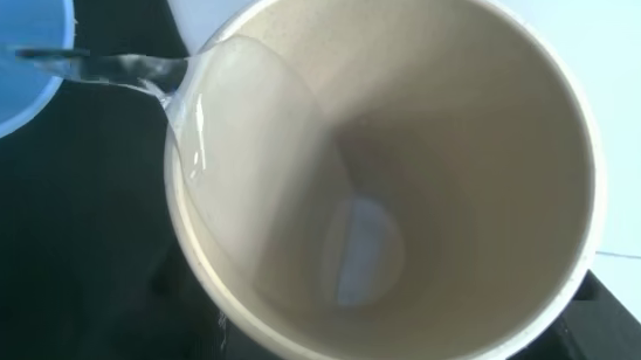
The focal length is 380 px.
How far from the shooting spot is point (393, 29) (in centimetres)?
9.2

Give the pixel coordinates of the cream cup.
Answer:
(427, 157)

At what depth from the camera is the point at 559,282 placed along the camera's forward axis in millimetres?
62

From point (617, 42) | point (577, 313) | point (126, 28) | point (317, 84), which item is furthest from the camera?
point (617, 42)

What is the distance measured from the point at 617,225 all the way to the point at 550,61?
0.371m

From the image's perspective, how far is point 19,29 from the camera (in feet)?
0.401

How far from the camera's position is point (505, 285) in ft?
0.255

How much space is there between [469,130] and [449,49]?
0.023 m

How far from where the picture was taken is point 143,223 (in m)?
0.249

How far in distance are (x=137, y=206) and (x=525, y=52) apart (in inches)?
9.36

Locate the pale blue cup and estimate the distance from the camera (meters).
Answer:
(0, 63), 0.123 meters

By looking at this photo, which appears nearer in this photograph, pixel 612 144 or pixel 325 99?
pixel 325 99

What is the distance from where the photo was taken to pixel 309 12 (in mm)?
85

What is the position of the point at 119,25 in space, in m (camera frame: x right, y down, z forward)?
(-0.136, -0.105, 0.264)

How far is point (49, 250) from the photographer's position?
20.4 cm

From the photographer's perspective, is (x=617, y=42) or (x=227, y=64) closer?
(x=227, y=64)

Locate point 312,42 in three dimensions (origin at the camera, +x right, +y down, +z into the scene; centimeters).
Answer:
(-0.2, -3.3, 9.3)

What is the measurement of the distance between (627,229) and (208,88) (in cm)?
42.3

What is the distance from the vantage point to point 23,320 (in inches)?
7.47
